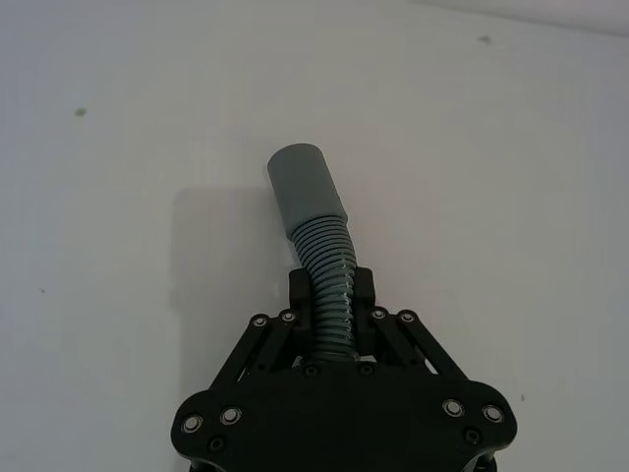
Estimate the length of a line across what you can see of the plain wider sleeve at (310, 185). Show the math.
Physical size ≈ 2.7 cm
Edges: (275, 196), (331, 180)
Apparent size = sqrt((331 - 275)^2 + (196 - 180)^2) = 58 px
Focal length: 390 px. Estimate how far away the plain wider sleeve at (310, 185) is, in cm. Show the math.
Depth = focal length * physical size / apparent size = 390 * 2.7 / 58 = 18.2 cm
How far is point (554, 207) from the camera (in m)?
0.234
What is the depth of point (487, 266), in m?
0.214
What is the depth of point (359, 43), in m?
0.263
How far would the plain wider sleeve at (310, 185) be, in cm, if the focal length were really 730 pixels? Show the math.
Depth = focal length * physical size / apparent size = 730 * 2.7 / 58 = 34.0 cm
